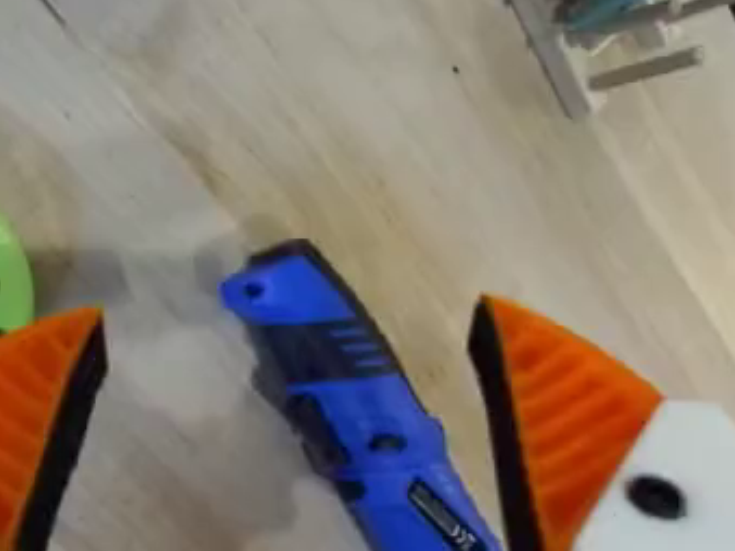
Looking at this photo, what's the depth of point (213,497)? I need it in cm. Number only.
31.9
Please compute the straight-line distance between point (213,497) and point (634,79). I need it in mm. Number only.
271
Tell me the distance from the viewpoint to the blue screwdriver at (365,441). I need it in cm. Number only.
30.2
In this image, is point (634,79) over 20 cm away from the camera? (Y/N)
Y
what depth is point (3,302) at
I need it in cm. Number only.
25.3
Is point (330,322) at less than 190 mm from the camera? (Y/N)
N
